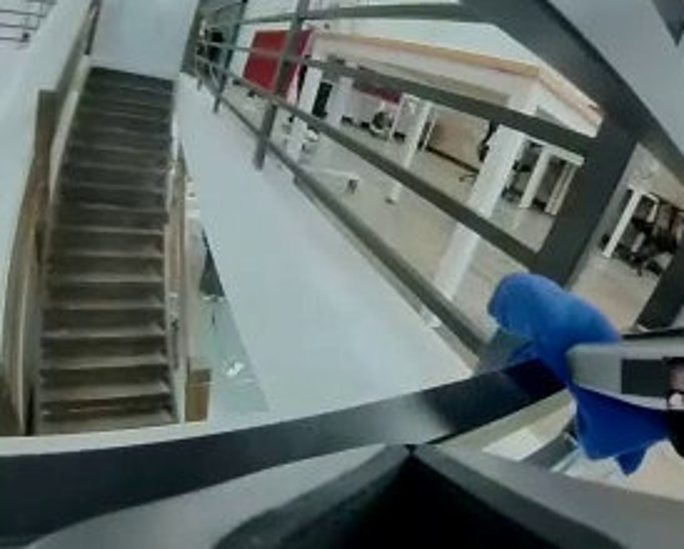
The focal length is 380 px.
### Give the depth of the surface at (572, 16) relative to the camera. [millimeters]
134 mm

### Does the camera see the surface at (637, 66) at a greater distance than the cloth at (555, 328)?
No

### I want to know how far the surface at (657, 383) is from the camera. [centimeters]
15.9 cm

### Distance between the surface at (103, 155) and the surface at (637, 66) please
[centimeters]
493.3 cm

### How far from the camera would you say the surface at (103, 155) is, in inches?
155.2 in

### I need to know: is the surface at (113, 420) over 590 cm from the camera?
No

